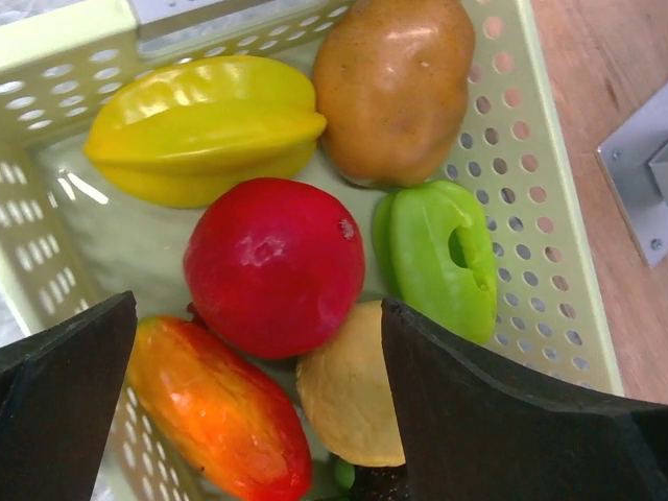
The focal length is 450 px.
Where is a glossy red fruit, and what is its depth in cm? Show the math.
Pixel: (275, 260)
Edge pixels: (227, 341), (321, 190)
Span in the image = √((321 - 227)² + (341 - 190)²) = 178 px
Real span ≈ 6.9 cm
Distance = focal length × real span / span in the image = 450 × 6.9 / 178 = 17.4 cm
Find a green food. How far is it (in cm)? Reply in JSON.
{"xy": [431, 240], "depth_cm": 21.3}
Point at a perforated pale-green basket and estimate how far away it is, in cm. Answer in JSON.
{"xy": [10, 89], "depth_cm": 13.3}
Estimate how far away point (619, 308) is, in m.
0.309
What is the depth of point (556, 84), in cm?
27.0
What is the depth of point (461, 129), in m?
0.218
